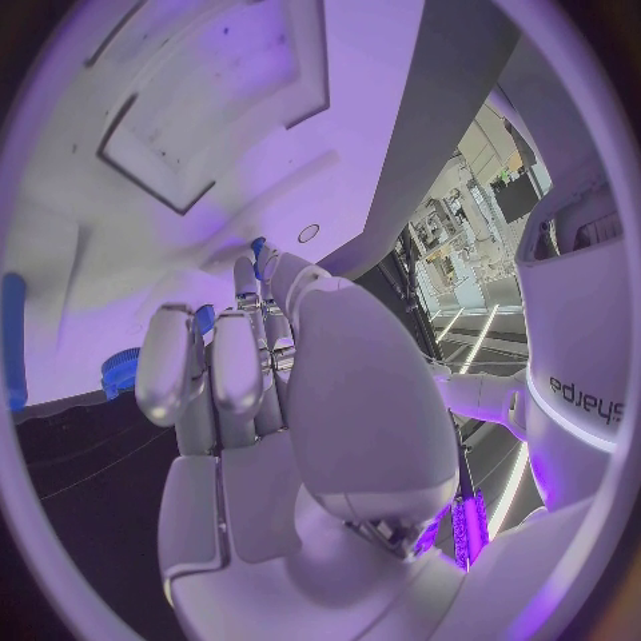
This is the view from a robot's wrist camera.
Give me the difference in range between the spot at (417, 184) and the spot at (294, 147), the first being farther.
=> about 5.2 inches
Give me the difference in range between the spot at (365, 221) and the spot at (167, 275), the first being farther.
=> about 5.2 inches
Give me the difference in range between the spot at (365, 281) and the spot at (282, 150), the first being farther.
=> about 24.2 inches
